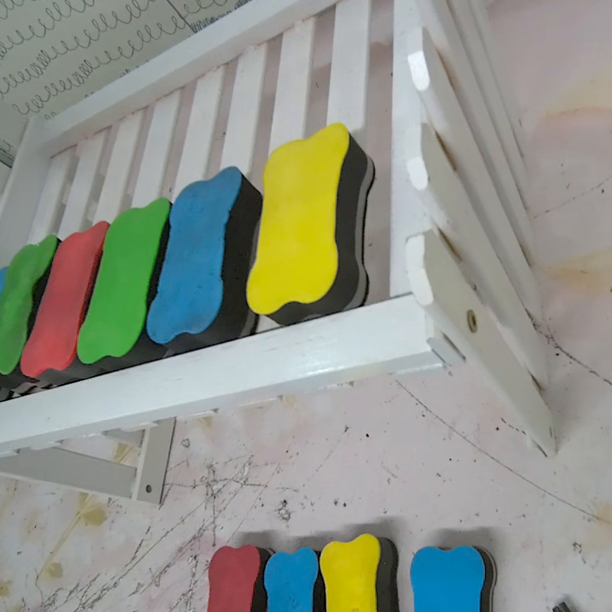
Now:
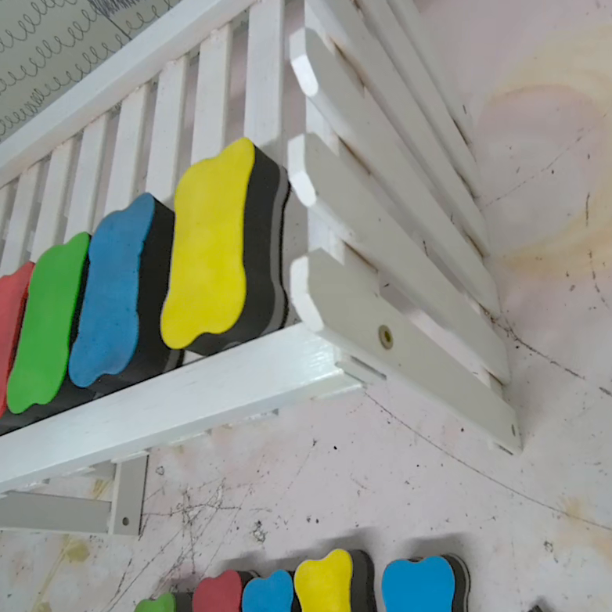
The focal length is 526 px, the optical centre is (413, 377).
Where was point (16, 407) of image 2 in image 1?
[87, 357]
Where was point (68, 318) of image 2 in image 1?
[146, 277]
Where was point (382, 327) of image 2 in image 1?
[469, 311]
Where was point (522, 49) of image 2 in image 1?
[579, 73]
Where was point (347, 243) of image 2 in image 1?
[441, 229]
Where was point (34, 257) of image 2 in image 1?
[104, 219]
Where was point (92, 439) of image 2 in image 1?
[163, 394]
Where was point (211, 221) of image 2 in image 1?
[303, 197]
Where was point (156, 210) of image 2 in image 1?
[242, 183]
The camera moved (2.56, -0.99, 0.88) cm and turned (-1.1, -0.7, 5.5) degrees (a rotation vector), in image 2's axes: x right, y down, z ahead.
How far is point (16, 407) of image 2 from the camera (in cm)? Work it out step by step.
Same point in image 1: (87, 357)
Lens distortion: small
Corrected for the turn = (87, 357) rotated by (1.1, 0.7, -5.5) degrees = (95, 378)
Parallax in x = 95 - 16 = 79 px
Pixels from centre = 95 - 413 = -318 px
Depth = (focal length × move right - pixels from centre × move ahead) / parallax = (526 × 2.56 - (-318) × 0.88) / 79 = (1346.56 - (-279.84)) / 79 = 1626.4 / 79 = 20.6 cm
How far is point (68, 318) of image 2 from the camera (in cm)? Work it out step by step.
Same point in image 1: (146, 277)
Lens distortion: small, but non-square pixels can throw off triangulation
Depth ≈ 20.7 cm
